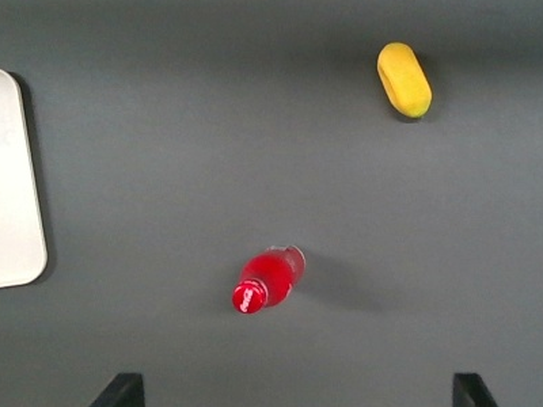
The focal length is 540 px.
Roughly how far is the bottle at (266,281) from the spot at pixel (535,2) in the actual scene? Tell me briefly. 43.4 cm or so.
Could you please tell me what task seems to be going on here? The gripper seems to be hovering over a few items on a surface, perhaps about to pick one up.
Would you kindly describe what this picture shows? A plain grey surface seen from above, with a small red bottle lying on it, a yellow mango-like object at the upper right, part of a white flat object at the left edge, and two dark gripper tips at the bottom.
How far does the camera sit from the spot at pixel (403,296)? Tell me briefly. 62.7 cm from the camera.
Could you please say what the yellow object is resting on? On the grey surface
